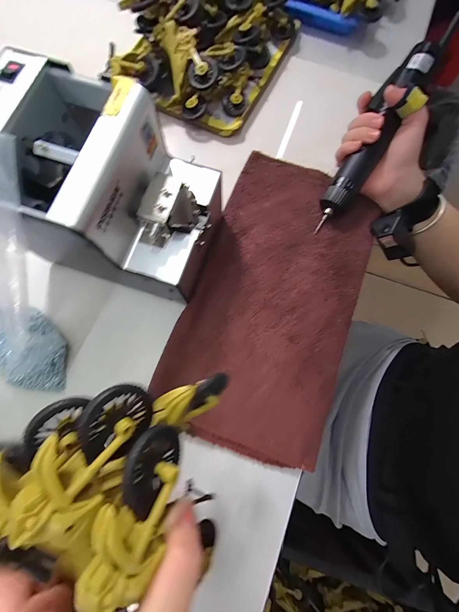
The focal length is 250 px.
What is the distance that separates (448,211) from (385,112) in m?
0.145

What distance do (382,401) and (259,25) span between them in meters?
0.563

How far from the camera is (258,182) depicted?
1.092ft

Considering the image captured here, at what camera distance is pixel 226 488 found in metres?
0.260

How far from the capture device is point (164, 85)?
34.7cm

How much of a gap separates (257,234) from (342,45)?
35.7cm

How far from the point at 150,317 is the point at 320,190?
265 millimetres

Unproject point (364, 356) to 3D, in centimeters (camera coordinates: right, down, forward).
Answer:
(22.5, 8.5, 42.3)

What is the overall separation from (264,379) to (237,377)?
3.0 cm

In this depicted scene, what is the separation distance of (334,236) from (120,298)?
10.44 inches

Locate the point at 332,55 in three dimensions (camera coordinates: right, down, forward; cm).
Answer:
(16.7, -40.5, 40.8)

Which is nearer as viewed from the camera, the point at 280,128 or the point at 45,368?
the point at 45,368

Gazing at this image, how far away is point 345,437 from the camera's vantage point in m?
0.377

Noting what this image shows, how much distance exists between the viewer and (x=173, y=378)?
268 mm

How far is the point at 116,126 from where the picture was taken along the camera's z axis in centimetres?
18.0

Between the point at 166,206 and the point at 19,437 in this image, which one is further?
the point at 19,437

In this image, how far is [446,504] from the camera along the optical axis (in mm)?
295

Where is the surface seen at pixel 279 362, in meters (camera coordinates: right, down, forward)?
(0.056, 0.063, 0.283)

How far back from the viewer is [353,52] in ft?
1.290

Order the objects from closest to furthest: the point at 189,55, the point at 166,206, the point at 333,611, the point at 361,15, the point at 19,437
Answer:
the point at 166,206
the point at 19,437
the point at 189,55
the point at 361,15
the point at 333,611

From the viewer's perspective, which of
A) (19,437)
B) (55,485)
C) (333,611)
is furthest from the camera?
(333,611)

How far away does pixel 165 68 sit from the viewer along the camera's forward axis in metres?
0.328

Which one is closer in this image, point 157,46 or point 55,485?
point 55,485
